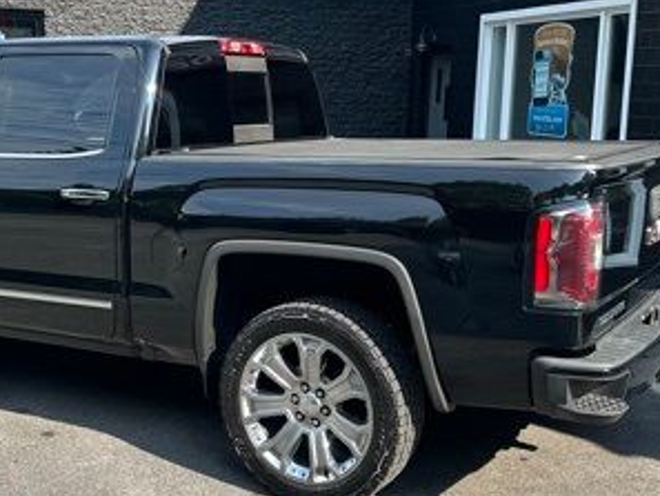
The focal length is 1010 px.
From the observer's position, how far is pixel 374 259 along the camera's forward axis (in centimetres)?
380

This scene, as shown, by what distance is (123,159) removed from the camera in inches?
175

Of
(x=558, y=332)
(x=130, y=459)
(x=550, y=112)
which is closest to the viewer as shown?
(x=558, y=332)

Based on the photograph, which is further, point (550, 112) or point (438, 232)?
point (550, 112)

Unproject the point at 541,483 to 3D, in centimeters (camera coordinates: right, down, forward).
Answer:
(91, 101, 443)

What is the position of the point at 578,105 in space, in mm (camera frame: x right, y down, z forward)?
(2259, -1298, 9278)

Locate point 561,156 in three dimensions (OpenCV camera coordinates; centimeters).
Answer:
(86, -34, 379)

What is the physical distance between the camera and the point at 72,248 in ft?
15.0

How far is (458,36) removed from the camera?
11177mm

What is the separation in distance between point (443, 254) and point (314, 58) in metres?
8.74

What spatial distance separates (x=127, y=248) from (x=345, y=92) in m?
8.09

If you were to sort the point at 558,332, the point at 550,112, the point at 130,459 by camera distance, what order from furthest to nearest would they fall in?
the point at 550,112 > the point at 130,459 > the point at 558,332

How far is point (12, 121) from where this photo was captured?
486cm

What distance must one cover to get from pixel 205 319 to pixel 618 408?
5.58 ft

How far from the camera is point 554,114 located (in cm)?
962

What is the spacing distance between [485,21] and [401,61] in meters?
2.02

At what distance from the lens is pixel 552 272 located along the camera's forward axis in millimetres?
3533

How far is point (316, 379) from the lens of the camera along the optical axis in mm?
4034

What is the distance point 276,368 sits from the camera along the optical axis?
13.5 feet

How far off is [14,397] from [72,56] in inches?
73.6

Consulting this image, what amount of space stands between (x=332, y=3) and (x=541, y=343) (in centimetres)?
909
